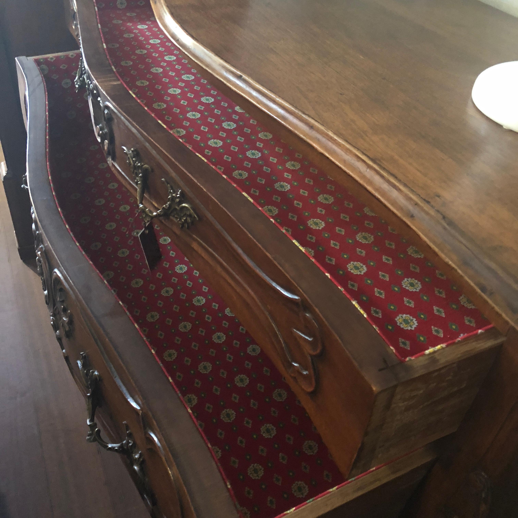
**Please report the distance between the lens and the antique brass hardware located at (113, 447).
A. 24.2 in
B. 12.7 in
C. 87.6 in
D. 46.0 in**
A. 24.2 in

